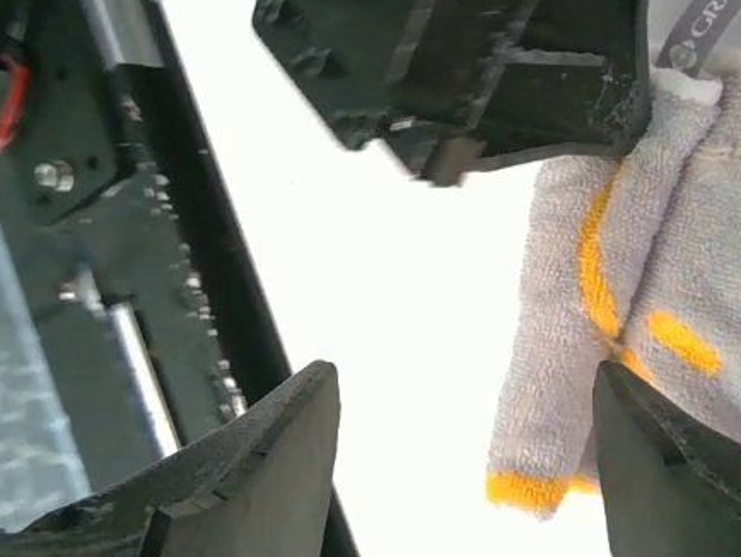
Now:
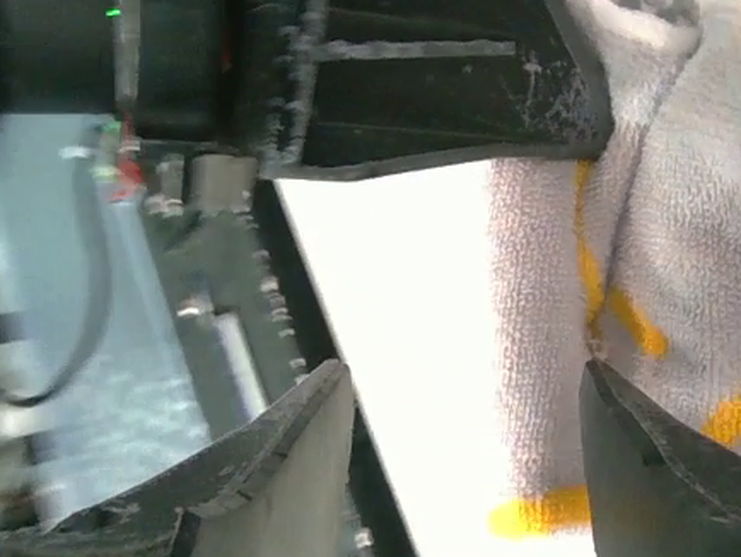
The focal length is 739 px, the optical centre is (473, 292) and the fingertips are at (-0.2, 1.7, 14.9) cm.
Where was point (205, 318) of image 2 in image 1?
[90, 305]
